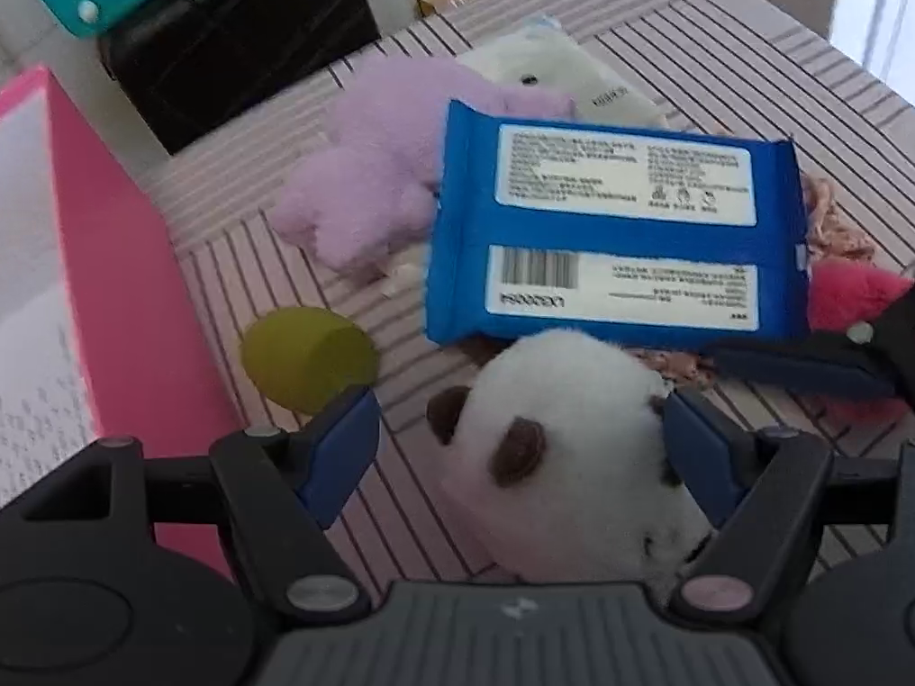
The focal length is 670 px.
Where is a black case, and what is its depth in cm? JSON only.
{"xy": [251, 22], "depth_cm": 77.1}
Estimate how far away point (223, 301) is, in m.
0.278
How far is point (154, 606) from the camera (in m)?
0.050
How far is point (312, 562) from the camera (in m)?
0.065
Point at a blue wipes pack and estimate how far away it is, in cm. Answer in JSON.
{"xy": [620, 229], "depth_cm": 21.6}
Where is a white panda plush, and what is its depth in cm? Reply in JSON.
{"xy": [566, 454], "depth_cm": 14.1}
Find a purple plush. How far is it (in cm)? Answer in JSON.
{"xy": [377, 157], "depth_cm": 24.1}
